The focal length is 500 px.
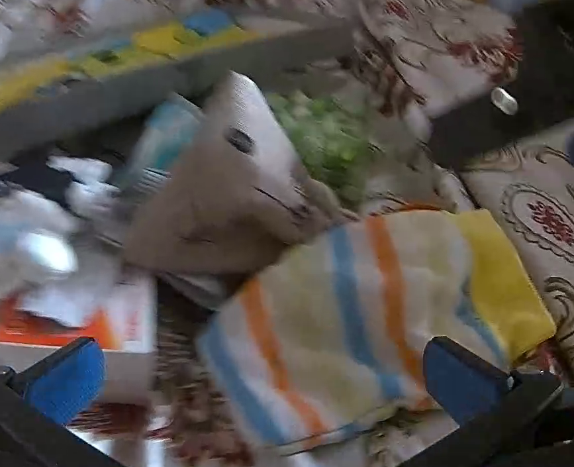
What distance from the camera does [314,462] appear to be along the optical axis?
0.723 feet

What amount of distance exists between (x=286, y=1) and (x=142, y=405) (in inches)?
23.96

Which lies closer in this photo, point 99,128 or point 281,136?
point 281,136

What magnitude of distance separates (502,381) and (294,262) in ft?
0.565

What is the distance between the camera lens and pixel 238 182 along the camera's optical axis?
236mm

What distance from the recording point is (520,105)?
12.0 centimetres

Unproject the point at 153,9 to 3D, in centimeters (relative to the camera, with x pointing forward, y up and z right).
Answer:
(60.8, 30.5, -17.9)

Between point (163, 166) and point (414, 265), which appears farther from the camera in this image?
point (163, 166)

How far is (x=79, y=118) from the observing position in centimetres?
34.0

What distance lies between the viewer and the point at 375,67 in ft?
1.590

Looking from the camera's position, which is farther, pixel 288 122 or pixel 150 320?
pixel 288 122

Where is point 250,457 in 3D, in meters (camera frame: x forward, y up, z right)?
(0.220, -0.107, -0.016)

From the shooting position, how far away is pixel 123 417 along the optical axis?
0.741 feet

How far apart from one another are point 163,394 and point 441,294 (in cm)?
15.2

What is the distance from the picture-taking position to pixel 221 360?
238mm

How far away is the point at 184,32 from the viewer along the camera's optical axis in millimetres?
584

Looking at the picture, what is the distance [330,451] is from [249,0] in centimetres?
69.8

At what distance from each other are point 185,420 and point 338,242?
0.125 metres

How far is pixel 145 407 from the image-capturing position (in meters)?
0.234

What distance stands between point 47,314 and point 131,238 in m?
0.059

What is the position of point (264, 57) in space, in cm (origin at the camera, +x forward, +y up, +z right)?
(41.0, 15.2, -1.9)

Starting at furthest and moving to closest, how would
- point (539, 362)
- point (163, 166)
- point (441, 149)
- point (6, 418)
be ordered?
point (163, 166) > point (539, 362) > point (441, 149) > point (6, 418)

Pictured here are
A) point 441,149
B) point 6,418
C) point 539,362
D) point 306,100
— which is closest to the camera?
point 6,418
